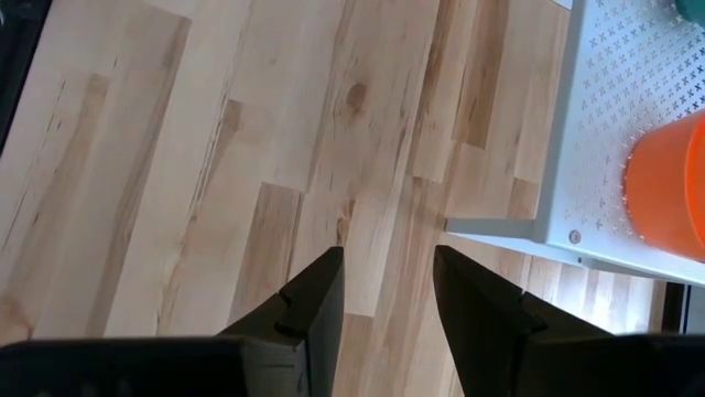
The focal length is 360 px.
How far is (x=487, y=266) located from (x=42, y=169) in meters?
0.409

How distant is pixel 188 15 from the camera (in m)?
0.302

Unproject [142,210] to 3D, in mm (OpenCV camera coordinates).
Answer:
(-174, 9, 287)

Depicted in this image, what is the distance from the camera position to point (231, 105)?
311 mm

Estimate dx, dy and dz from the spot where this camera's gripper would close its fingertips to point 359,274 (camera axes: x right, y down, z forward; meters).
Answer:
(-0.009, 0.053, 0.233)

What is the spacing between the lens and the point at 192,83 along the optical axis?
30.2 cm

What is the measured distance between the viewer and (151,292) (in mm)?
287

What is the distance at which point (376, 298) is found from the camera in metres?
0.347

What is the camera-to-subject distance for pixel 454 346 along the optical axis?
87 millimetres

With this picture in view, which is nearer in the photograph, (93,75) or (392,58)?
(93,75)

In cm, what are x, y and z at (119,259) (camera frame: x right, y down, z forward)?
(-18.9, 4.8, 28.1)

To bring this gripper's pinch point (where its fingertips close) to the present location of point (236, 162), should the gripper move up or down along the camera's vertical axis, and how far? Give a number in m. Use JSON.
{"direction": "up", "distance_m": 0.050}

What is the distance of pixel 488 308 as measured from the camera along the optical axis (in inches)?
2.73

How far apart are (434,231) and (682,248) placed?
0.627 ft

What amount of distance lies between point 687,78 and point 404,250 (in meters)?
0.279

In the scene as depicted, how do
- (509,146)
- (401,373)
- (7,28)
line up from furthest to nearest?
1. (509,146)
2. (401,373)
3. (7,28)

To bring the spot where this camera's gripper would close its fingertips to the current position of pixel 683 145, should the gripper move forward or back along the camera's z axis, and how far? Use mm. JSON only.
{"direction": "forward", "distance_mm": 115}

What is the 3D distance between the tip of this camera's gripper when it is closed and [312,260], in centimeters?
22.9

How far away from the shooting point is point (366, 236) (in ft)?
1.135

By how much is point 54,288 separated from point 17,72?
163mm

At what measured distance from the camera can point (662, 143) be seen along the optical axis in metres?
0.242

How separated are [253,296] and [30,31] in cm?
26.5

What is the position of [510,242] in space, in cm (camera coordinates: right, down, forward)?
(16.7, 4.7, 39.3)

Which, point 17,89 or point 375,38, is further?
point 375,38

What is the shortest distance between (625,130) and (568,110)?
0.056 meters

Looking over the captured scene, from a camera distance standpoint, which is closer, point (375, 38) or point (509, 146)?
point (375, 38)

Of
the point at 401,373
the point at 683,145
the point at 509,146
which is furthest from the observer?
the point at 509,146
